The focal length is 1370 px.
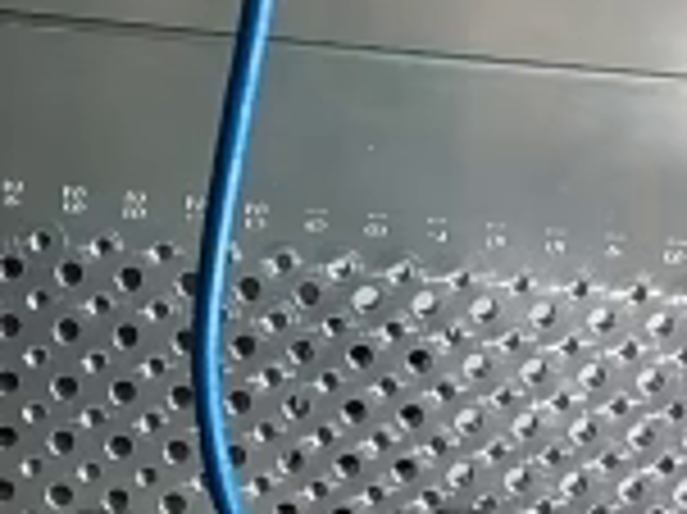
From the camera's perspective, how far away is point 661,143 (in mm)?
466

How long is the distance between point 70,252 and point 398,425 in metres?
0.13

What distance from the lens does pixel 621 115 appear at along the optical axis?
46.4 cm

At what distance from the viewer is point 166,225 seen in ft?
1.52

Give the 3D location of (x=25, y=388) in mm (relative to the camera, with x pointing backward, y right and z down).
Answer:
(-472, -111, 46)

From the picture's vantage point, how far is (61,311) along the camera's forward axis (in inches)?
18.39

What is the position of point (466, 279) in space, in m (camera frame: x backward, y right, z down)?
(-0.474, 0.042, 0.008)

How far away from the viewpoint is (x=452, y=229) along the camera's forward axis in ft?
1.54

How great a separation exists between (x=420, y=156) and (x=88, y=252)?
116 millimetres

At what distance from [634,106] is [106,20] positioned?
0.17 meters

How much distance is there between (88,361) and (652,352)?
0.647 ft

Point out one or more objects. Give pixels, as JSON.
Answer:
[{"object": "blue cable", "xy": [220, 266]}]

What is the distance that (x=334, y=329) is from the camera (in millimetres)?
477

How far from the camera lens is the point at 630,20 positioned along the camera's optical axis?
457 millimetres

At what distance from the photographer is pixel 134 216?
1.516ft
